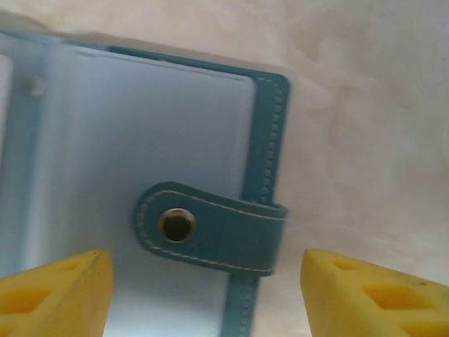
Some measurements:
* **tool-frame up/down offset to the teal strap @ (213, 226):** 0.3cm up
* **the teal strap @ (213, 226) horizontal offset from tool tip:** 0.2cm right
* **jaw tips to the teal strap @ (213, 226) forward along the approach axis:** 1.4cm
